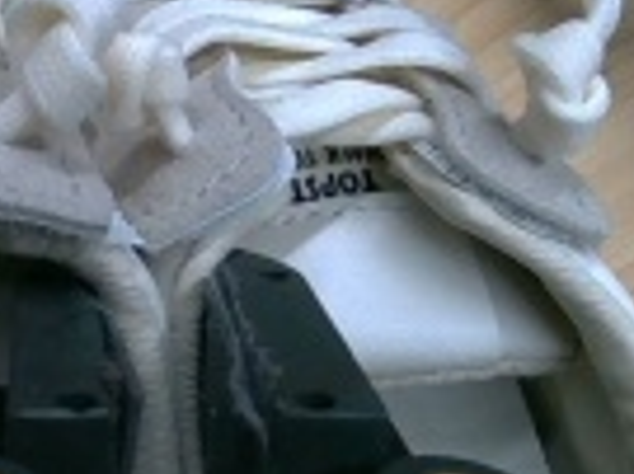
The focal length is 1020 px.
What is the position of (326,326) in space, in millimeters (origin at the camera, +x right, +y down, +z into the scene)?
(1, 8, 91)

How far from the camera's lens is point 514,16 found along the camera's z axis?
273 millimetres

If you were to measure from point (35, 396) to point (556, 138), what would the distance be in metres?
0.070

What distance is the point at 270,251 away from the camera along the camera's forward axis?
11.0cm

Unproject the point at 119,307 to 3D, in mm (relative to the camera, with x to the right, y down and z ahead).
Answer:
(-18, 6, 93)

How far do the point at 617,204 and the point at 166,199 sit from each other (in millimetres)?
173

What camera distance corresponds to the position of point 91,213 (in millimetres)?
91

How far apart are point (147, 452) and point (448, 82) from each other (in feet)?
0.196

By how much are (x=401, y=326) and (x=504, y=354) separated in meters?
0.012

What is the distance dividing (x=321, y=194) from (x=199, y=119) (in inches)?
0.78

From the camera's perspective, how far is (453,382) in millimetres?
125

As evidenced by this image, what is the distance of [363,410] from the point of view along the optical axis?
3.10 inches

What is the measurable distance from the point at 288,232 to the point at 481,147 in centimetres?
2.3

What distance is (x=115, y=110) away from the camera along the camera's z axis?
3.89 inches

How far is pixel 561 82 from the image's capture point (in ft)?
0.389

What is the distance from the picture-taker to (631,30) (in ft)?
0.943

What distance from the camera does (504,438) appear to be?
0.128 metres

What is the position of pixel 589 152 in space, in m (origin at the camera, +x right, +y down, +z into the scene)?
(0.060, -0.019, 0.257)
